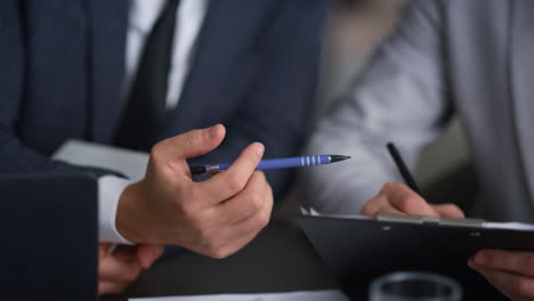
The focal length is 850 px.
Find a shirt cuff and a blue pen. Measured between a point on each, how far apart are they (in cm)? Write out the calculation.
Shirt cuff: pixel (110, 208), depth ~ 76.0 cm
Blue pen: pixel (274, 163), depth ~ 71.5 cm
Difference across the image ~ 15.2 cm
Depth difference = 76.0 - 71.5 = 4.5 cm
Straight-line distance = sqrt(difference across the image**2 + depth difference**2) = sqrt(15.2**2 + 4.5**2) = 15.9 cm
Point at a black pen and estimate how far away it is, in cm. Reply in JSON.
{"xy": [403, 168], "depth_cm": 82.6}
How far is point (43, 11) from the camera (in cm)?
97.9
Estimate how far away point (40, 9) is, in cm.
97.7
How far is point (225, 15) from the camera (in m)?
1.097
